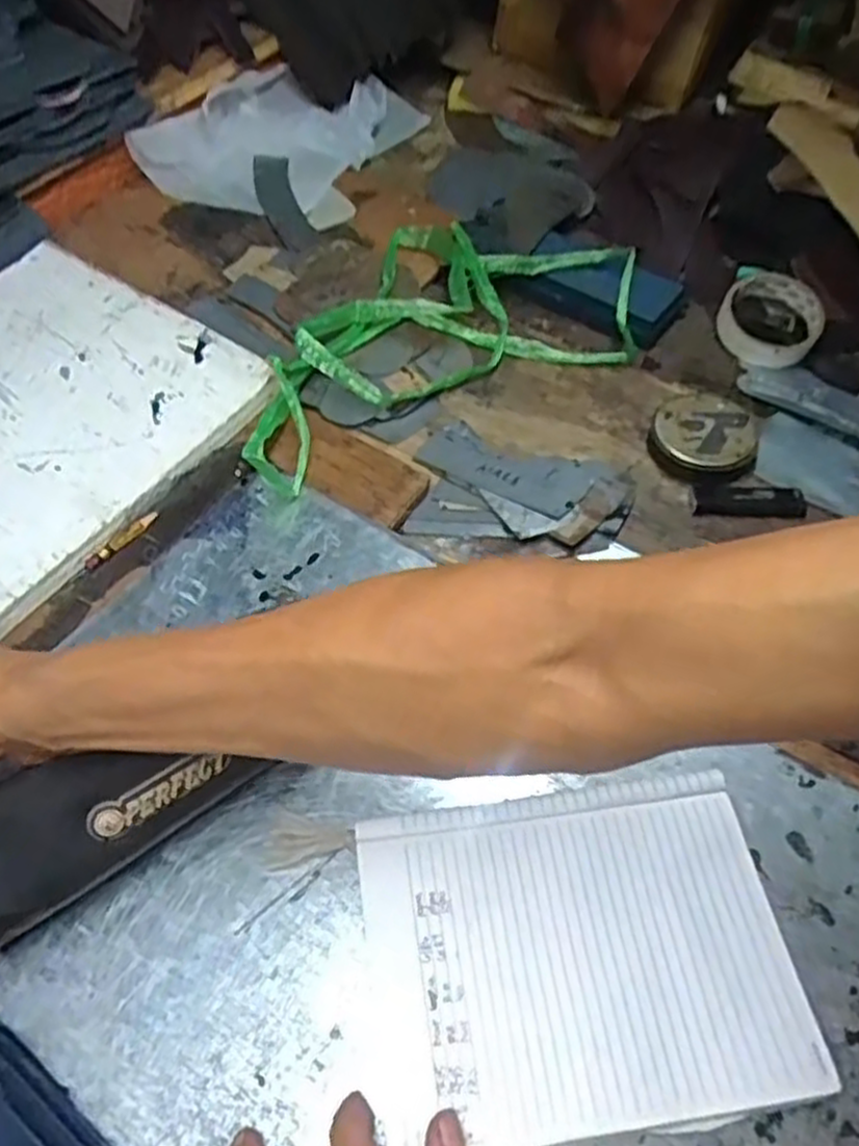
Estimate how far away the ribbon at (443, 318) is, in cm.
66.9
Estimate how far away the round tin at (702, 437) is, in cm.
61.6
